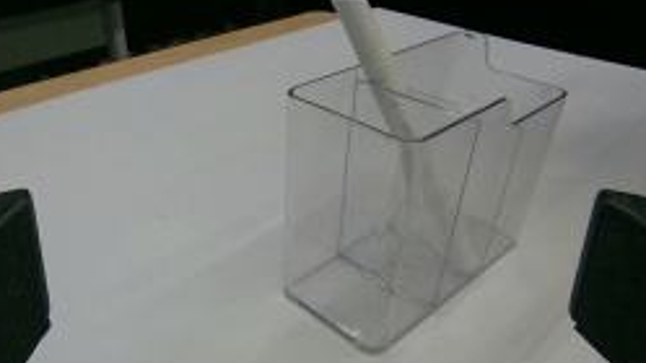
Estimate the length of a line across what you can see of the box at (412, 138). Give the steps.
Actual size ~ 15.9 cm
Endpoints: (335, 330), (456, 33)
Size in pixels = sqrt((456 - 335)**2 + (330 - 33)**2) = 321 px
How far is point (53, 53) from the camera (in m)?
1.838
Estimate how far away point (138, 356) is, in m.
0.246
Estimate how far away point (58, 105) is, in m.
0.463
